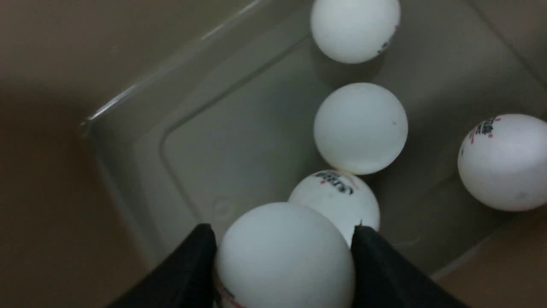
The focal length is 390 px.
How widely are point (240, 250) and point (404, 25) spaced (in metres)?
0.162

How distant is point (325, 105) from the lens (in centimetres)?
17.2

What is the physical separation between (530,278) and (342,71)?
12.4 centimetres

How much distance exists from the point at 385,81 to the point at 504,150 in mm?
68

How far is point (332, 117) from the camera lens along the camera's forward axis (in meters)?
0.166

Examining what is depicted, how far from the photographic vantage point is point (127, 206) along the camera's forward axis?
20.2 centimetres

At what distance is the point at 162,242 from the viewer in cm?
19.7

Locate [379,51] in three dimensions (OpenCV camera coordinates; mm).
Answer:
(47, -49, 176)

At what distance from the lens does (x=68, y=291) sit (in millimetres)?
143

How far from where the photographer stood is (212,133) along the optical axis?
0.205 metres

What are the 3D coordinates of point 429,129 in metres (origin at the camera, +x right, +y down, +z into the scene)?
(0.077, -0.015, 0.193)

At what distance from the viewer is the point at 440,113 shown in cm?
19.4

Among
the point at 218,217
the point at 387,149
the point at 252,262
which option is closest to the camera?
the point at 252,262

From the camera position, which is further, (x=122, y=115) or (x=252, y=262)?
(x=122, y=115)

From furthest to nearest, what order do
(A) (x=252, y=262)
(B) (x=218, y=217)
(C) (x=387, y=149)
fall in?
(B) (x=218, y=217), (C) (x=387, y=149), (A) (x=252, y=262)

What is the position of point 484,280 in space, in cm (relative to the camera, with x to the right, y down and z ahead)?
(8.9, 5.2, 16.6)

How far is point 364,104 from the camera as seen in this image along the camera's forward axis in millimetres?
163

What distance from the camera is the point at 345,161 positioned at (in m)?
0.163

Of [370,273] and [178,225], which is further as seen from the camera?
[178,225]

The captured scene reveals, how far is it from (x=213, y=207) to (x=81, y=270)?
0.216ft

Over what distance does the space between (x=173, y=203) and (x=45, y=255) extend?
0.067 metres

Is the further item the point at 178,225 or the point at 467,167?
the point at 178,225

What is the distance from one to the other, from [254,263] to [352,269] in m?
0.027
